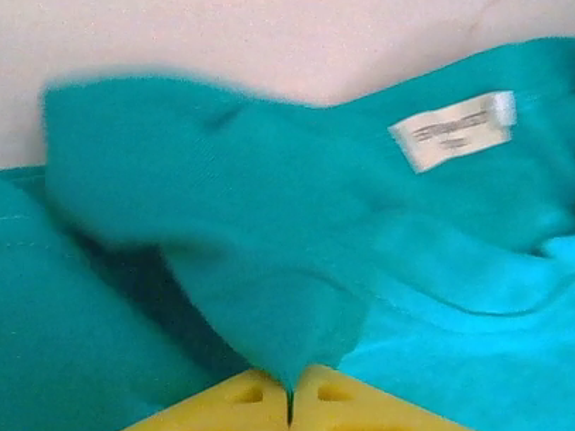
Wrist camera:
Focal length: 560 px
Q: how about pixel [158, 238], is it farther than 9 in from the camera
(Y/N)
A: N
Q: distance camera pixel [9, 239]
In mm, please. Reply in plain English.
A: Pixel [9, 239] appears at a camera distance of 115 mm.
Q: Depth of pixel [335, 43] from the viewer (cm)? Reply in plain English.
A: In camera coordinates, pixel [335, 43] has a depth of 17.0 cm.
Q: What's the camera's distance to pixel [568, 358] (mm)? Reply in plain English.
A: Pixel [568, 358] is at a depth of 185 mm.
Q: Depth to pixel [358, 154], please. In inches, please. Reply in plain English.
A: From where the picture was taken, pixel [358, 154] is about 6.0 in away.
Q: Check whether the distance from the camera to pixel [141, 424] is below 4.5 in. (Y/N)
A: Y
